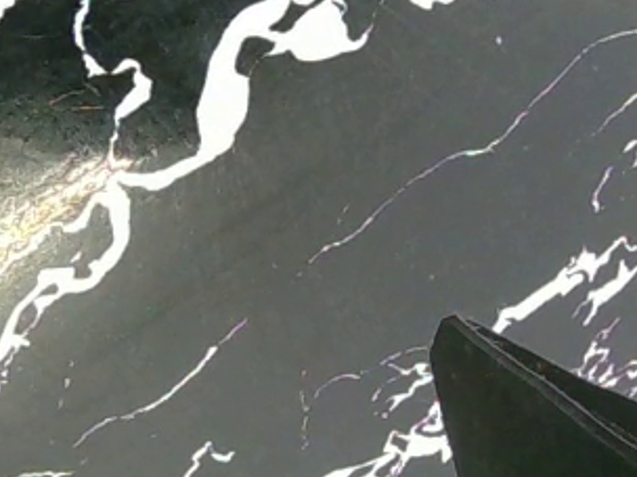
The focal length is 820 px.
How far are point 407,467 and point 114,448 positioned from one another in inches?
3.89

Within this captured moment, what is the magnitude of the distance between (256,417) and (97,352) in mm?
53

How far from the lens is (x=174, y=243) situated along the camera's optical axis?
19.2cm

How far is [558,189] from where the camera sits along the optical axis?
0.239m

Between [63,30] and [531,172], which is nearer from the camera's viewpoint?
[63,30]

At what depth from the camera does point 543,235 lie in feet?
0.803

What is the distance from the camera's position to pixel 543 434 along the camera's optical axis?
105mm

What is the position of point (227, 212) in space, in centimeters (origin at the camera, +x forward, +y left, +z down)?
(19.5, 2.2, -0.6)

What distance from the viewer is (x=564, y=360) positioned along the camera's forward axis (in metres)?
0.275

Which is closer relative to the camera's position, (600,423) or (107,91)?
(600,423)

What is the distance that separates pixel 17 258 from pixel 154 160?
0.038m

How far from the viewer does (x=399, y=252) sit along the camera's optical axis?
0.734 feet

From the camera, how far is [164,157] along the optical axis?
0.182 metres

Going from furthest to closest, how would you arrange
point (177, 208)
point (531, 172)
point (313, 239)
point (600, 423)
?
point (531, 172) > point (313, 239) > point (177, 208) > point (600, 423)

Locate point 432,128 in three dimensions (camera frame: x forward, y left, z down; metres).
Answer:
(0.210, -0.028, -0.028)

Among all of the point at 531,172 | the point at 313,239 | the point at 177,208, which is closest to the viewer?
the point at 177,208

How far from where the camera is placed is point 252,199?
197mm

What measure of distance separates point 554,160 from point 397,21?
67mm

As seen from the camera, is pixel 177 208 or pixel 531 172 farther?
pixel 531 172

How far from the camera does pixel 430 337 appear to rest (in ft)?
0.799

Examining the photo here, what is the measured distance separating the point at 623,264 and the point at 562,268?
0.077 ft

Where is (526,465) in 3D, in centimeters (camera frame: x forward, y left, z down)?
(11.1, -2.7, 2.9)

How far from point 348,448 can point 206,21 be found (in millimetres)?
138
